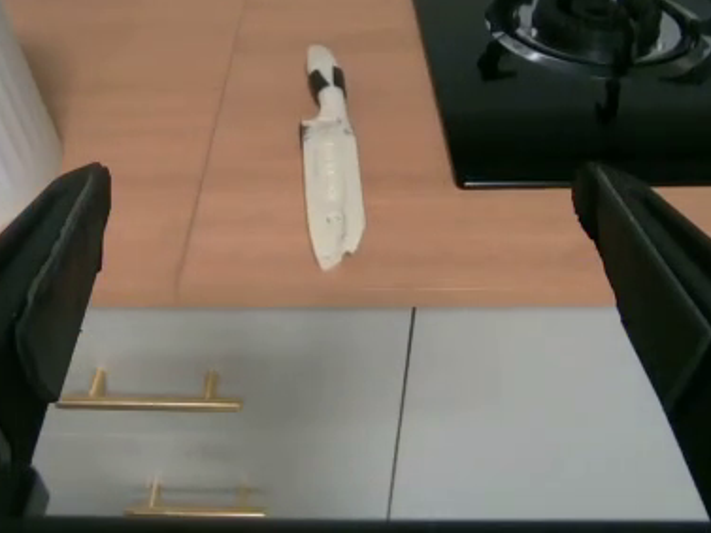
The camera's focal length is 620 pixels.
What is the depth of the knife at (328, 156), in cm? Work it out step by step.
True size: about 4.3 cm
Opposite edges: (301, 159), (358, 153)
Size in the image = sqrt((358 - 301)^2 + (159 - 153)^2) = 57 px
Distance from the camera = focal length * true size / size in the image = 620 * 4.3 / 57 = 46.8 cm
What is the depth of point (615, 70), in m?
0.54
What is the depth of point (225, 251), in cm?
40.5
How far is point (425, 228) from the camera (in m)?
0.41
